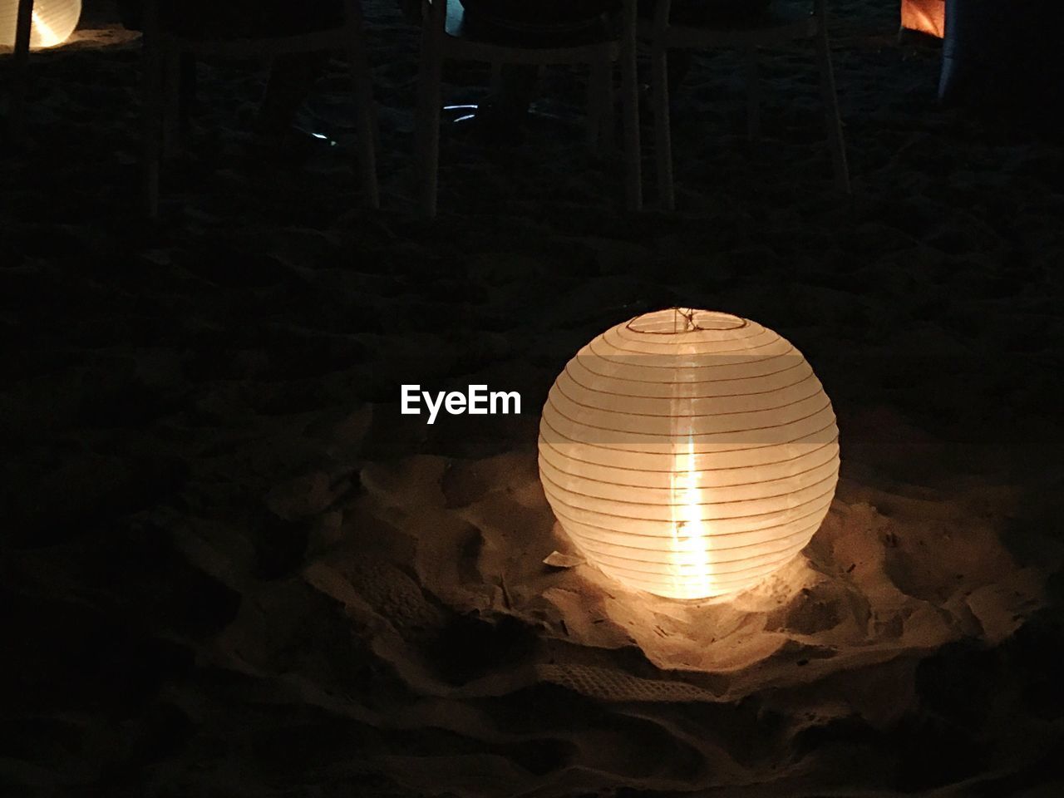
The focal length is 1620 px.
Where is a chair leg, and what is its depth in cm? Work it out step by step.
Pixel: (429, 120)
Endpoints: (426, 216), (437, 3)
Size in pixels = √((437 - 426)² + (216 - 3)²) = 213 px
True size ≈ 38.2 cm
Distance = focal length × true size / size in pixels = 1620 × 38.2 / 213 = 290.5 cm
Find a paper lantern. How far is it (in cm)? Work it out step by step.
Pixel: (688, 453)
Endpoints: (539, 436), (838, 468)
Size in pixels = √((838 - 539)² + (468 - 436)²) = 301 px
True size ≈ 31.4 cm
Distance = focal length × true size / size in pixels = 1620 × 31.4 / 301 = 169.0 cm
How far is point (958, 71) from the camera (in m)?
3.90
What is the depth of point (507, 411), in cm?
216.4
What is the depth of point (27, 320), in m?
2.33
